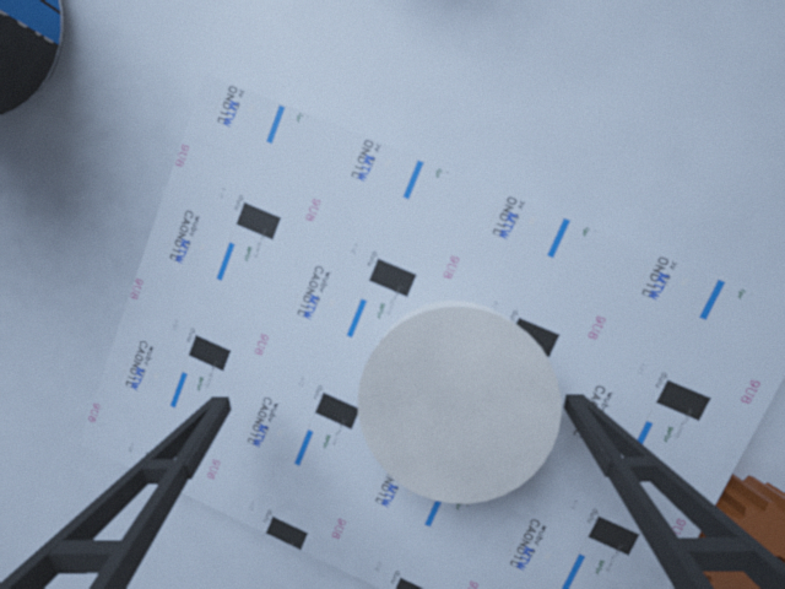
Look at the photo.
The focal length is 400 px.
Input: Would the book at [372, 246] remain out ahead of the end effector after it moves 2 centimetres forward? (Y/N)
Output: Y
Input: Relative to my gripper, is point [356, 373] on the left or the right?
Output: Left
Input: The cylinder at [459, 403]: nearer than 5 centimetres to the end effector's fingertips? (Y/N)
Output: Y
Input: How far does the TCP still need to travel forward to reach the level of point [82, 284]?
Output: Around 5.2 centimetres
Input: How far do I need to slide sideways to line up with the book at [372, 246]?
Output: 0.9 centimetres to the left
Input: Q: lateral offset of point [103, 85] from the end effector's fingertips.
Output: 11.8 centimetres to the left
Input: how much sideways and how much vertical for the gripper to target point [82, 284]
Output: 13.2 centimetres to the left, then 1.9 centimetres up
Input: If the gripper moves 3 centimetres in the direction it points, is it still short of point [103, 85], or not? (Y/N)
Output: Y
